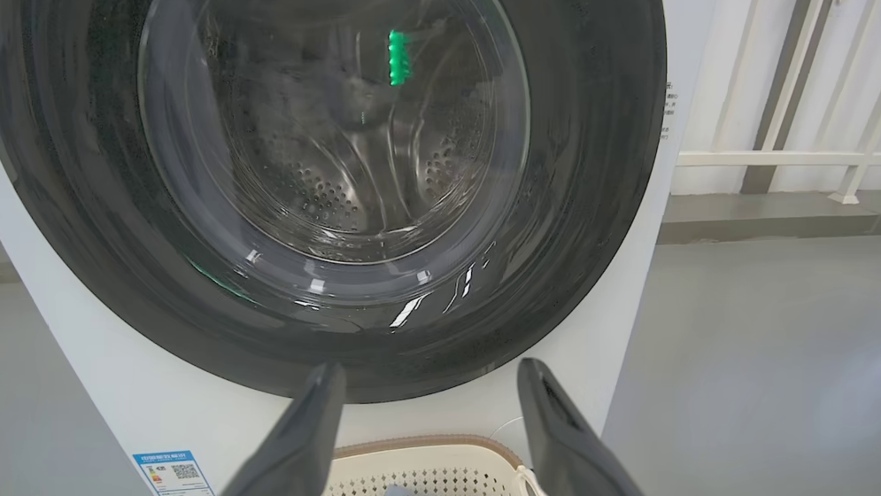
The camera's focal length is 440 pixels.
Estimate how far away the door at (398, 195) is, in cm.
32.8
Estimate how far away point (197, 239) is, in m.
0.37
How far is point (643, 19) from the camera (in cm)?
28.2
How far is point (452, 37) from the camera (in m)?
0.33
